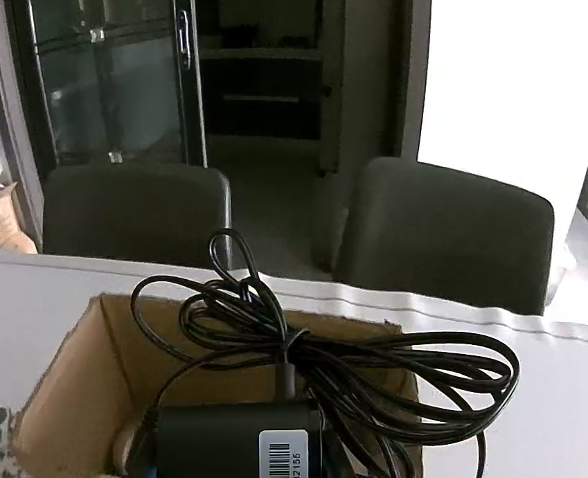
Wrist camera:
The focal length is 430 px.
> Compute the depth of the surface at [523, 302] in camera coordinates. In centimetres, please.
About 68.3 centimetres.
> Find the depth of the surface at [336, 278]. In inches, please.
About 31.0 inches.
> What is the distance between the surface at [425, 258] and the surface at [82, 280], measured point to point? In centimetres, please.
About 56.1 centimetres.
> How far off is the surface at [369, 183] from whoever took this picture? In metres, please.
About 0.733 metres.
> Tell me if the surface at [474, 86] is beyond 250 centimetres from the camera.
No.
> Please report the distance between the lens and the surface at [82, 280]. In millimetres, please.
About 579 millimetres.
